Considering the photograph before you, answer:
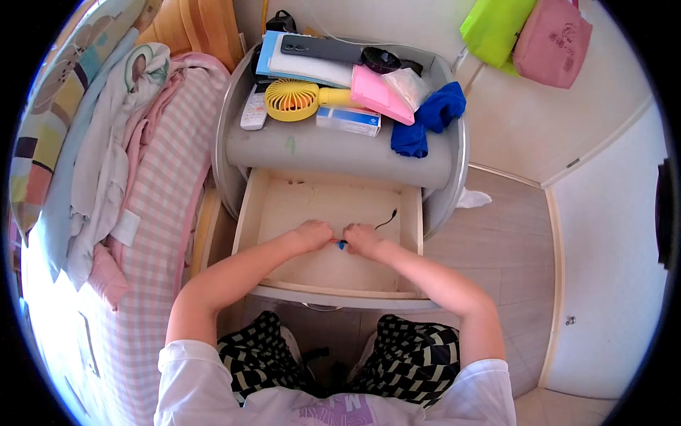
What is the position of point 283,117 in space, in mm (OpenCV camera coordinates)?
(-99, -167, 344)

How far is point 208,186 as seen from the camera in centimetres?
46.0

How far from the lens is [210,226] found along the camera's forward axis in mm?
445

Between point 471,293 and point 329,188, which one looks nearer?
point 471,293

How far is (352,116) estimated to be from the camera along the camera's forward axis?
370 mm

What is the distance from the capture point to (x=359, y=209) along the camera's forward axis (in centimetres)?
59.2

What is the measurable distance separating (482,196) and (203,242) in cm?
92.4

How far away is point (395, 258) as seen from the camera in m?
0.406

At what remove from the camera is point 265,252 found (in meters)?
0.348

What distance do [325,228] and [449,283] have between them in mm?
287

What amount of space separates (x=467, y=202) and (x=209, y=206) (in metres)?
0.849

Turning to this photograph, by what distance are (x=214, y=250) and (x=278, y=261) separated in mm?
202

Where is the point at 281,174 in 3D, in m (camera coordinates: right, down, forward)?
(-0.169, -0.111, 0.595)

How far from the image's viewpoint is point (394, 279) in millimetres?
537

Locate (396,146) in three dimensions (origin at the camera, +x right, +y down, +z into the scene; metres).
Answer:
(0.098, -0.120, 0.367)

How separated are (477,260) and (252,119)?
3.014ft

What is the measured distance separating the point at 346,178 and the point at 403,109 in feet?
0.953

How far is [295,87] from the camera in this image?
0.334 metres

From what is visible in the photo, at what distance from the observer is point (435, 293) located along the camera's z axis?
332 millimetres
